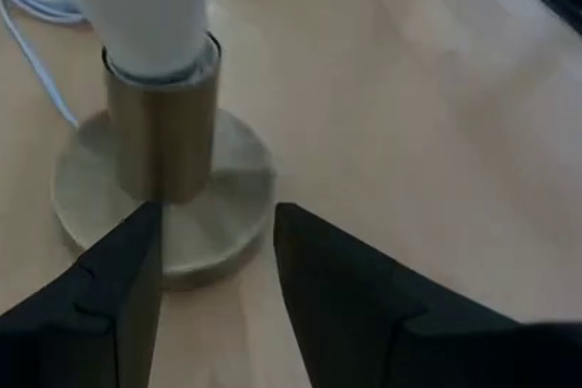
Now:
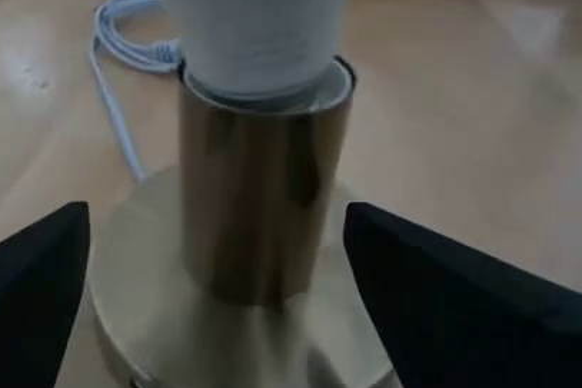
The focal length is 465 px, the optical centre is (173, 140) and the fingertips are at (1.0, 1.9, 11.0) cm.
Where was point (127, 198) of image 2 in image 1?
[72, 143]
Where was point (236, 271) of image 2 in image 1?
[161, 186]
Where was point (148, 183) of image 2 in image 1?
[85, 130]
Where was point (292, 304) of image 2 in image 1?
[197, 200]
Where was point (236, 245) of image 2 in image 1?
[161, 171]
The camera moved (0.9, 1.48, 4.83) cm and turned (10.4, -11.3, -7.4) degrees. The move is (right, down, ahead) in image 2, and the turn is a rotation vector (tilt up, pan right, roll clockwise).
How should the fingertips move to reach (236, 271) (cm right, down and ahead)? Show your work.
Match in image 1: (161, 186)
Lens distortion: small
Without the rotation = (161, 186) rotated by (-10.4, 11.3, 7.4) degrees = (243, 279)
Shift in y = 279 - 271 = 8 px, too small to triangulate
Depth ≈ 11.9 cm
Right of the camera = (x - centre x) × depth / focal length = (236 - 173) × 11.9 / 465 = 1.6 cm
Down from the camera = (y - centre y) × depth / focal length = (271 - 140) × 11.9 / 465 = 3.4 cm
From the fingertips = (right, down, depth) - fingertips = (1.6, 3.4, 11.9) - (1.0, 1.9, 11.0) = (0.6, 1.5, 0.9) cm
Between the fingers? maybe
